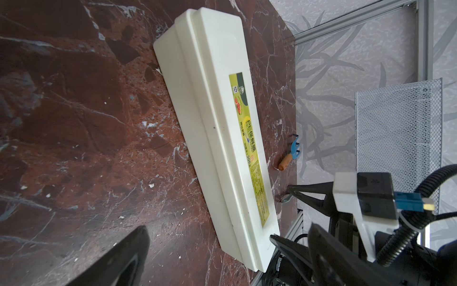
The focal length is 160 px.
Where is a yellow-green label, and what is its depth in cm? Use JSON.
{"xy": [237, 82], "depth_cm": 19.1}
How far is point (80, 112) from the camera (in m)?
0.150
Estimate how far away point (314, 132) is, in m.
0.708
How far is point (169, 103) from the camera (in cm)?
22.2
